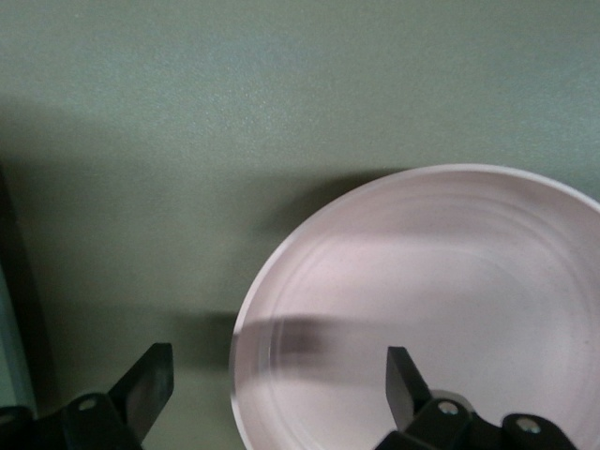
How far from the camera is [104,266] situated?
0.184 metres

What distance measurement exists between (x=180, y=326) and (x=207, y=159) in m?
0.088

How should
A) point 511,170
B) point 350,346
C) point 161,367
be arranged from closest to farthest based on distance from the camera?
point 161,367 < point 511,170 < point 350,346

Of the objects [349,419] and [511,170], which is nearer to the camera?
[511,170]

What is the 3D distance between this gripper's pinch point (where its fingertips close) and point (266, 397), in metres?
0.036

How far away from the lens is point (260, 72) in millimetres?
163

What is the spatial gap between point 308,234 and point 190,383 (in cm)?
10.7

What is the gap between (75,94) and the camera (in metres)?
0.169

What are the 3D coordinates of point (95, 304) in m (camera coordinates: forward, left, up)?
(0.189, 0.109, -0.039)

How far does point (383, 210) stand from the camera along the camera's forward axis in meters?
0.172

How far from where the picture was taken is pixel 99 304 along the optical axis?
0.189 meters

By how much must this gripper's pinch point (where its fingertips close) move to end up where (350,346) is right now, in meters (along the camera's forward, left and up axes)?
(0.023, -0.035, 0.002)

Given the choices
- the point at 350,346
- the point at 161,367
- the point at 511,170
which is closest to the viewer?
the point at 161,367

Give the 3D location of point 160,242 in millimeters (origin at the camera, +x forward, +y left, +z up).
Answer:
(181, 71, -7)

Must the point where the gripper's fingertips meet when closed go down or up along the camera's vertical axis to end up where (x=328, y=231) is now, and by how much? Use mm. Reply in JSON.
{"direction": "up", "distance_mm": 61}

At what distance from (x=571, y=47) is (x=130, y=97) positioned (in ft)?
0.647

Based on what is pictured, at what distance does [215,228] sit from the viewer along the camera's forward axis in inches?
7.03

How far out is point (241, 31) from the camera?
0.526 ft

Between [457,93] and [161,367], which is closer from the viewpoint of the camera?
[161,367]

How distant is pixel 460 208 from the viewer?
0.561 ft

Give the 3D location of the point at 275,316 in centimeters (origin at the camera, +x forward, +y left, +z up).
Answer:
(18.4, 1.4, -4.4)

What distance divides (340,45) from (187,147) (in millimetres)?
84

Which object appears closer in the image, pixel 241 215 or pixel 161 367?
pixel 161 367

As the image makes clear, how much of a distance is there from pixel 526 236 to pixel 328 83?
11.8 centimetres

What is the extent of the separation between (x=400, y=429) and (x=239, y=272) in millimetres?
99

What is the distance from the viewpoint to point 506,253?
173 millimetres

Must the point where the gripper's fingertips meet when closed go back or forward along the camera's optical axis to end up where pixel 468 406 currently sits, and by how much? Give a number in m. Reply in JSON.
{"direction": "back", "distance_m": 0.055}
